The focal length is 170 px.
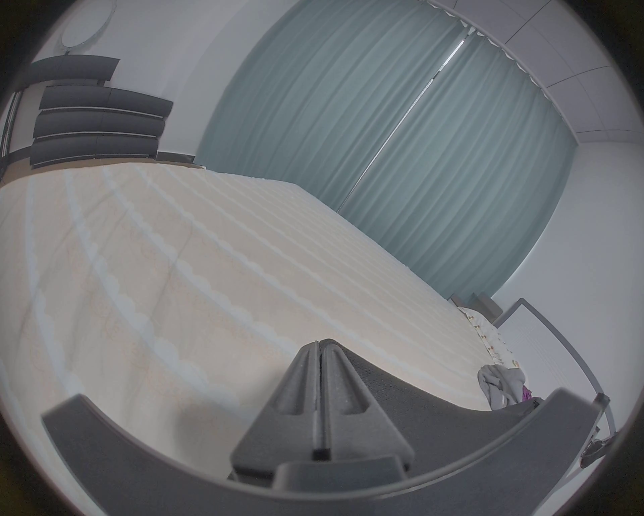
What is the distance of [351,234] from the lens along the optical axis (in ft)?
2.67

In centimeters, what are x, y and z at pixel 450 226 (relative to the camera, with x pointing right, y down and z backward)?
(105.3, -25.4, -120.7)

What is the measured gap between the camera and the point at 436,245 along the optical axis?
128.4 cm

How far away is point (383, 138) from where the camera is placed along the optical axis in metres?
1.11

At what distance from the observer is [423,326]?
0.43m

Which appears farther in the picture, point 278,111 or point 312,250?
point 278,111

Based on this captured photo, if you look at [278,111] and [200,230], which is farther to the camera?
[278,111]

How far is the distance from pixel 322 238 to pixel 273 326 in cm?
36.7

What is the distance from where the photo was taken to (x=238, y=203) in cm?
37.9

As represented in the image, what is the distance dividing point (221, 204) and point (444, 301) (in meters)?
1.29

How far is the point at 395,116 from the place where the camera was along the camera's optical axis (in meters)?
1.02

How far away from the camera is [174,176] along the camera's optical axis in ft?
0.96

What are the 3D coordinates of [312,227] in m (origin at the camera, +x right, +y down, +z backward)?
(-0.028, -0.096, -0.545)

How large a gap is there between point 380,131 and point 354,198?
570mm

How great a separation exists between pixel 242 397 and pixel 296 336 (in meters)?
0.09

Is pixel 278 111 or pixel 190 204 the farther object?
pixel 278 111

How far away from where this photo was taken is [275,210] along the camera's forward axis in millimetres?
487

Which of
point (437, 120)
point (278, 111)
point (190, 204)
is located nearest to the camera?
point (190, 204)

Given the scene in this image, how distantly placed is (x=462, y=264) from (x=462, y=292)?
315mm

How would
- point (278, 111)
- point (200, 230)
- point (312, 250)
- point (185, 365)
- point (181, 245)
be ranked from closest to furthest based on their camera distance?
point (185, 365)
point (181, 245)
point (200, 230)
point (312, 250)
point (278, 111)

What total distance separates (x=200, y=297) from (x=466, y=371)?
2.139 ft

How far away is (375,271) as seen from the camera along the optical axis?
56.7 cm

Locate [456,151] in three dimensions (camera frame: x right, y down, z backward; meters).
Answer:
(1.045, -0.824, -0.992)
